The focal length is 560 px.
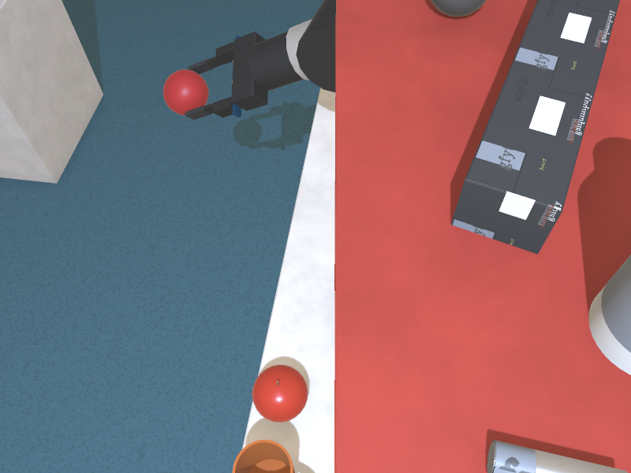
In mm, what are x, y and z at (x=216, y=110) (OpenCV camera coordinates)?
(-149, -189, 839)

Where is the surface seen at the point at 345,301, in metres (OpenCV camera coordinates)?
(0.014, 0.031, 0.269)

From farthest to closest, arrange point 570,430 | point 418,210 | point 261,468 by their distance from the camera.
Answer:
point 261,468 > point 418,210 > point 570,430

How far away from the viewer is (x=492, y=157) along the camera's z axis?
10.52 inches

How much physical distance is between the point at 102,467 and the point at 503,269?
1.371 metres

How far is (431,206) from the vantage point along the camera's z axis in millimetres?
299

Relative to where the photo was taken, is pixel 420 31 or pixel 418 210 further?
pixel 420 31

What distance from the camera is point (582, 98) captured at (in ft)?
0.944

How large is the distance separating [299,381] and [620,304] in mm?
508

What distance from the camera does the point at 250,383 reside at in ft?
4.850

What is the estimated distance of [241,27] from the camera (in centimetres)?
232.8

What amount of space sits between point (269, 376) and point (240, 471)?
112 millimetres

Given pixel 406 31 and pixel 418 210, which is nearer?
pixel 418 210

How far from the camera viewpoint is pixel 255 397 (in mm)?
689

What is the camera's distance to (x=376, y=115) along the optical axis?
0.338m

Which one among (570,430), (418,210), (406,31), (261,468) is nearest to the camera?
(570,430)

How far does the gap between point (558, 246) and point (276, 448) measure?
1.502 ft

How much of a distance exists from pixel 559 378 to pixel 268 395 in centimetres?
48.0

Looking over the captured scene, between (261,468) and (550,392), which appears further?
(261,468)

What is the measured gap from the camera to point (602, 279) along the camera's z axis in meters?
0.272

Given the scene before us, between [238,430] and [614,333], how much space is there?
1297mm

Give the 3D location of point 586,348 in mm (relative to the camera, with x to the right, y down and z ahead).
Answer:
(122, 51, 252)

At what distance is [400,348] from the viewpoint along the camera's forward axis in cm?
25.5
